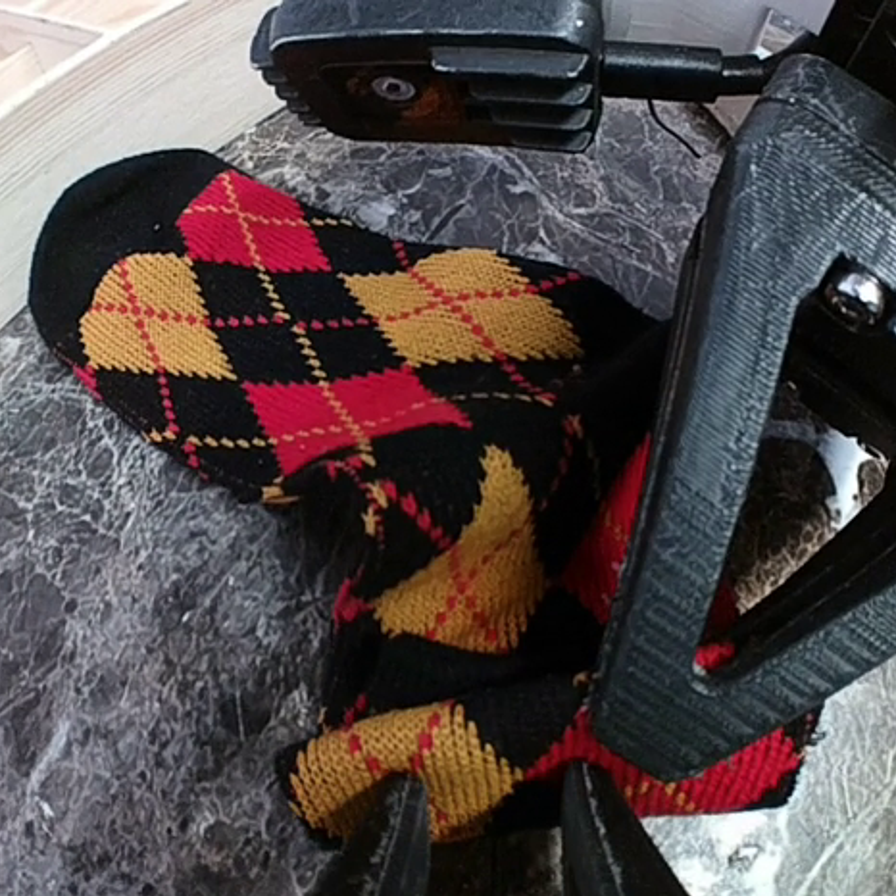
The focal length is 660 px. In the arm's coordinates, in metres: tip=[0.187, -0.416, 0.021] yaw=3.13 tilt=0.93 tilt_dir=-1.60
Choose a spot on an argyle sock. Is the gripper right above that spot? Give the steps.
Argyle sock: pixel (443, 402)
Spot straight below the gripper: (494, 813)
Gap right in the picture ≈ -0.009 m
Gap up in the picture ≈ 0.074 m
Picture right, in the arm's axes = (cos(yaw), sin(yaw)) = (cos(3.13), sin(3.13)) = (-1.000, 0.012)
Picture up, in the arm's axes = (-sin(yaw), cos(yaw)) = (-0.012, -1.000)
Move = gap right × picture right + gap up × picture up = -0.009 × (-1.000, 0.012) + 0.074 × (-0.012, -1.000) = (0.008, -0.074) m
Target = tip + move = (0.187, -0.416) + (0.008, -0.074) = (0.195, -0.490) m
Distance to move = √(0.008² + (-0.074)²) = 0.074 m
Lined up (within 0.02 m)? 0.074 ≥ 0.02, so no
